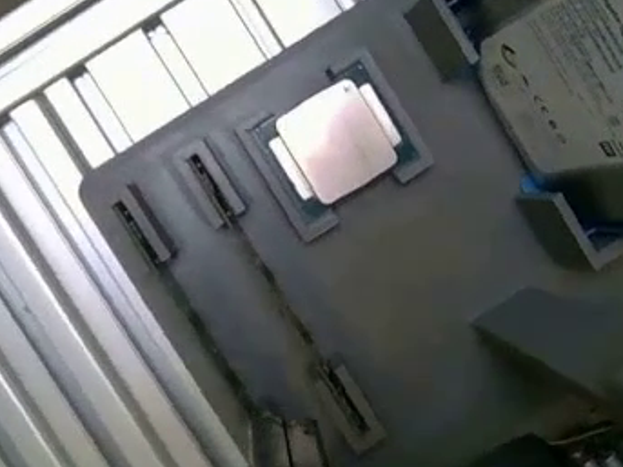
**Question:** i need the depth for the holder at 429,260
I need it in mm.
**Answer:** 319

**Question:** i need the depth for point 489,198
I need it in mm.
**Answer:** 321

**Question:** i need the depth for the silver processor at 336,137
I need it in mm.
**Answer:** 298

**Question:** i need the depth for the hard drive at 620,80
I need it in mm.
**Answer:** 223

